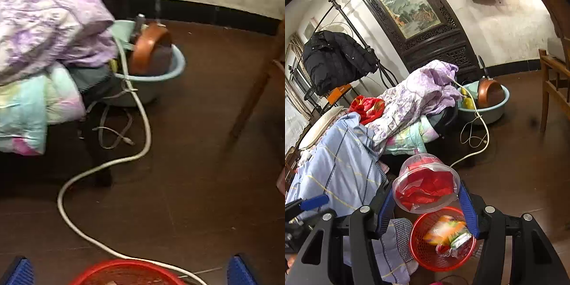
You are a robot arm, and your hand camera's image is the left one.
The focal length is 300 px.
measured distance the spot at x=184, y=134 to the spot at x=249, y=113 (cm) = 20.6
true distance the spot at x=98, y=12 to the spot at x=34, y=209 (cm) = 44.1
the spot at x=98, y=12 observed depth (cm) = 42.8
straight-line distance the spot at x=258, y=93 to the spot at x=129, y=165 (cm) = 41.5
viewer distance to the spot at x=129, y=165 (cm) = 75.8
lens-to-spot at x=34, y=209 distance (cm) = 62.5
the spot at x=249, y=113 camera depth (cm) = 83.7
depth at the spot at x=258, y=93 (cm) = 78.3
